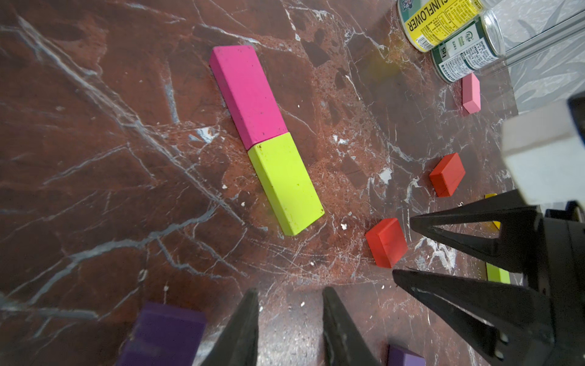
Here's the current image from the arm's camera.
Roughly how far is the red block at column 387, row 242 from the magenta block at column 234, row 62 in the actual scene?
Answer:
Going straight from the red block at column 387, row 242 to the magenta block at column 234, row 62 covers 171 mm.
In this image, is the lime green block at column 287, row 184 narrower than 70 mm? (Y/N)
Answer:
Y
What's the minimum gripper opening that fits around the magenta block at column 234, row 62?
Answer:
The magenta block at column 234, row 62 is roughly 31 mm across.
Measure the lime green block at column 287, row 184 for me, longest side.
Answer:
Tip to tip, the lime green block at column 287, row 184 measures about 59 mm.
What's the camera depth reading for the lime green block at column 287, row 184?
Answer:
In camera coordinates, the lime green block at column 287, row 184 has a depth of 134 mm.
